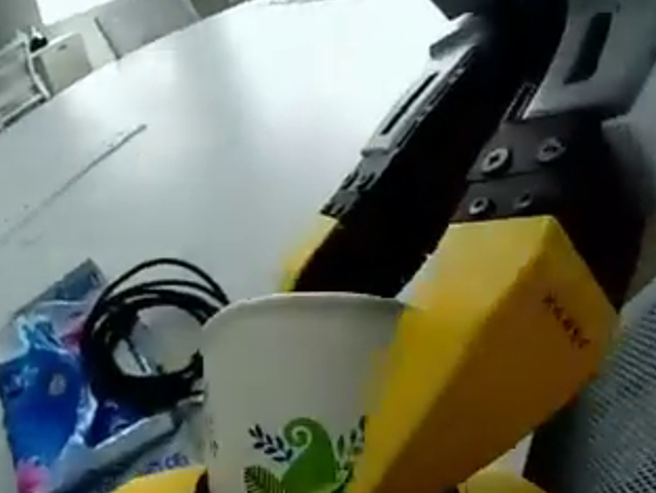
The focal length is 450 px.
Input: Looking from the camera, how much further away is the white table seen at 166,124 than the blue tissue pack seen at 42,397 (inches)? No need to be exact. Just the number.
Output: 14
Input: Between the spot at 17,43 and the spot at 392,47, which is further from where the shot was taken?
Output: spot at 17,43
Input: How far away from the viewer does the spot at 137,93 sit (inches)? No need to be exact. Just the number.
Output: 30
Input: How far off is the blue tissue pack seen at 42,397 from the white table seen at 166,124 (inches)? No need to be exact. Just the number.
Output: 18
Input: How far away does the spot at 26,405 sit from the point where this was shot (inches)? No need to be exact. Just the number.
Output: 9
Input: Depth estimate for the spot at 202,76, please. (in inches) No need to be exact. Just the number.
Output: 30
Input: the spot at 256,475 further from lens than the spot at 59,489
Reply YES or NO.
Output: NO
